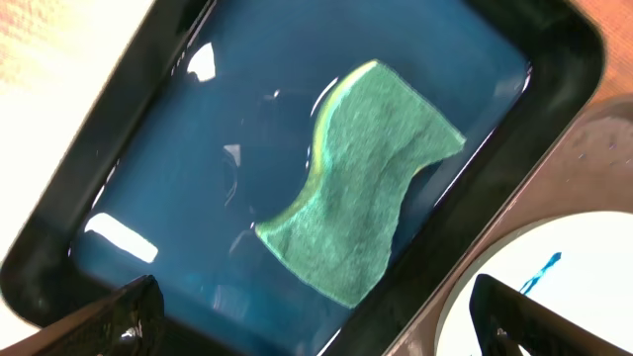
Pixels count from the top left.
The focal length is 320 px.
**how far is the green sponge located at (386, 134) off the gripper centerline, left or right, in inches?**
1.4 right

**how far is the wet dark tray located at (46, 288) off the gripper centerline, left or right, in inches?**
6.0 left

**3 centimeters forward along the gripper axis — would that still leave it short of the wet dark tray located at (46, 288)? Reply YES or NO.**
YES

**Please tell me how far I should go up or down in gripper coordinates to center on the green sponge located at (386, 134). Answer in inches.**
0.9 up

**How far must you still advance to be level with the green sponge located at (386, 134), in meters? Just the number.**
0.081

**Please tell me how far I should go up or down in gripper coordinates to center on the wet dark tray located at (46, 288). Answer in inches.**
2.5 down

